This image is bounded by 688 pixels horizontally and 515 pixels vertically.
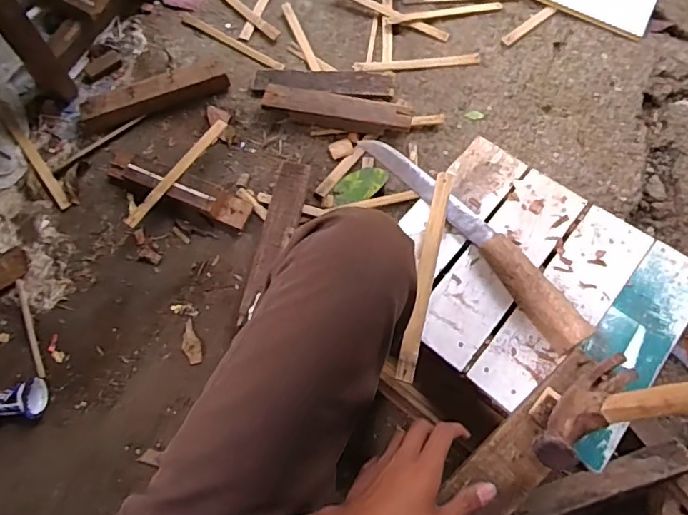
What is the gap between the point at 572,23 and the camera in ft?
4.01

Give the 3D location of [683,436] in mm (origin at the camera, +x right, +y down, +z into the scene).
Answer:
(584, 309, 916)

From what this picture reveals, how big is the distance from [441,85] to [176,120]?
1.931 feet

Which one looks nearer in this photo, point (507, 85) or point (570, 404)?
point (570, 404)

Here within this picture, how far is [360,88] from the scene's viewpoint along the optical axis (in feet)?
3.53

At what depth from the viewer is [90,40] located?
1.14 metres

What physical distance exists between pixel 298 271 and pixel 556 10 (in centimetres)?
110.3

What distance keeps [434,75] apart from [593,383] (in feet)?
2.72

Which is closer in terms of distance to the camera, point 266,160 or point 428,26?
point 266,160

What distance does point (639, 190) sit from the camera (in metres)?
1.08

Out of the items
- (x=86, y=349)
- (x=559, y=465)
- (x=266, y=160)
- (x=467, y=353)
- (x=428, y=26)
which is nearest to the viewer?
(x=559, y=465)

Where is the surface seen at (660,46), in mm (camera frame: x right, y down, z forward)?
(725, -487, 1217)

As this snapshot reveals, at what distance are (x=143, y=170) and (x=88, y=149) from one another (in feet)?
0.57

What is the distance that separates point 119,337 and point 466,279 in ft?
2.24

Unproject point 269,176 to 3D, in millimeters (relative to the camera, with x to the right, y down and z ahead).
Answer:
(-156, -170, 1071)

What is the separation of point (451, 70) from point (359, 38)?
22.8cm

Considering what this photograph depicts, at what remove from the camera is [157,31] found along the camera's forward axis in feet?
3.89

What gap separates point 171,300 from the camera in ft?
3.29

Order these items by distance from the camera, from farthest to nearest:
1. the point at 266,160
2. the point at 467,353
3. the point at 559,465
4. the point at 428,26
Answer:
the point at 428,26 → the point at 266,160 → the point at 467,353 → the point at 559,465

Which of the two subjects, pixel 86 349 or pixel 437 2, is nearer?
pixel 86 349

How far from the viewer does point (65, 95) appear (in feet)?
3.63

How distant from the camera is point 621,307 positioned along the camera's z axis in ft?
2.04

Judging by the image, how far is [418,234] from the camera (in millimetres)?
664
